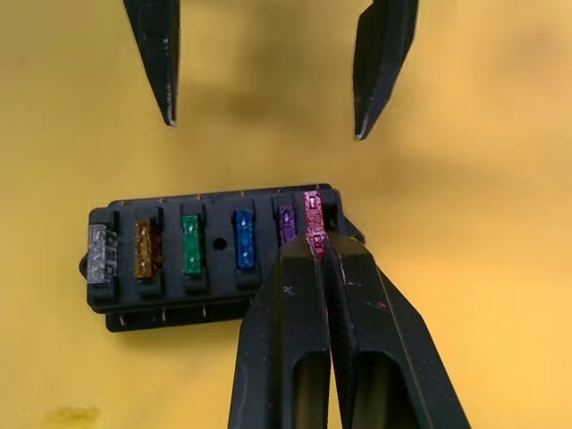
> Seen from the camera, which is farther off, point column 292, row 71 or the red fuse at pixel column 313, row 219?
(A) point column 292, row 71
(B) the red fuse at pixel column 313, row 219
(A) point column 292, row 71
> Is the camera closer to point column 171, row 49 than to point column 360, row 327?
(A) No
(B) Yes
(A) No
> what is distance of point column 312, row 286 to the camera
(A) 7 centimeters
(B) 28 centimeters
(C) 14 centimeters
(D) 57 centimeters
(A) 7 centimeters
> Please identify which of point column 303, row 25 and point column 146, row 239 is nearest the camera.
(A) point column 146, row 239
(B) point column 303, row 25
(A) point column 146, row 239
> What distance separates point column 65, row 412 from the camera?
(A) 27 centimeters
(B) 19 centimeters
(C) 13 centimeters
(C) 13 centimeters
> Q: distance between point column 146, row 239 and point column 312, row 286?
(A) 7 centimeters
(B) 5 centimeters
(A) 7 centimeters
